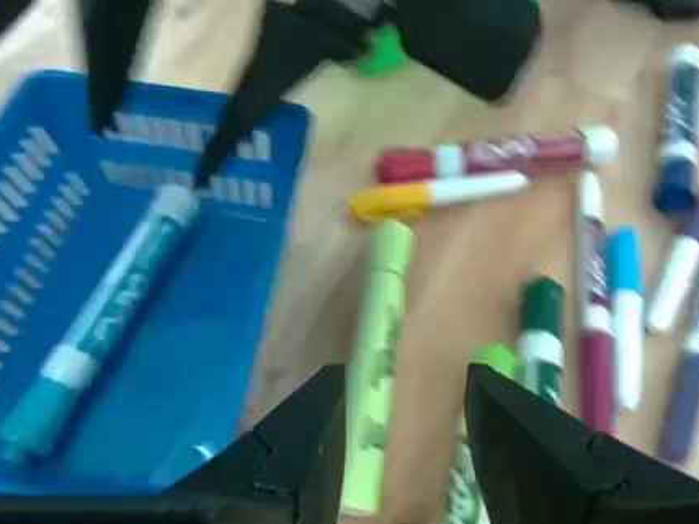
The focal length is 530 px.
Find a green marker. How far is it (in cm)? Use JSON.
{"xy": [369, 369], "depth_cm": 19.4}
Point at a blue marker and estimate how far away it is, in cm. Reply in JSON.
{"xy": [678, 149], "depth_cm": 26.2}
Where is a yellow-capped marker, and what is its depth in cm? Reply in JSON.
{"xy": [392, 201], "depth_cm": 24.2}
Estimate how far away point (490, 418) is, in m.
0.090
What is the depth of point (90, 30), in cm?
16.1
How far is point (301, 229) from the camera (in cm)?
24.4
